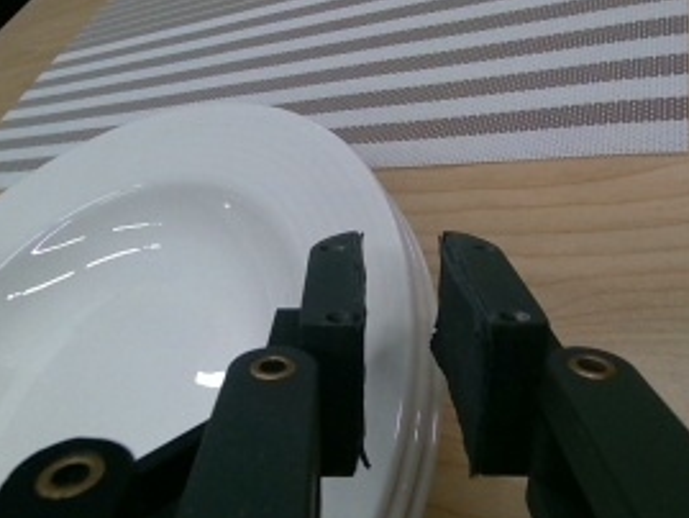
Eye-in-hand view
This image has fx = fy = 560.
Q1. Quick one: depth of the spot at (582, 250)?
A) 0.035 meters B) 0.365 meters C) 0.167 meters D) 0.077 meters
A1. C

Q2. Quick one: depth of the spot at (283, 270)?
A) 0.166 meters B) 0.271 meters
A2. A

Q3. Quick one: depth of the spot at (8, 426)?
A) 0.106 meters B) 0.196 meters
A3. B

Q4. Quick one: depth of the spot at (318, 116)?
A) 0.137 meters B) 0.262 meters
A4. B

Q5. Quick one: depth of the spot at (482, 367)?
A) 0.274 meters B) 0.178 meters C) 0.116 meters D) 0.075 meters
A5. D

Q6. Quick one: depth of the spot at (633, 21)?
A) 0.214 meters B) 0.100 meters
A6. A

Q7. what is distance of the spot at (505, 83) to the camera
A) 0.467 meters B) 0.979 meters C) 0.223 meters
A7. C

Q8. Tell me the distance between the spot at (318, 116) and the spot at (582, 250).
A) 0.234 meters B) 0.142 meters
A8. B

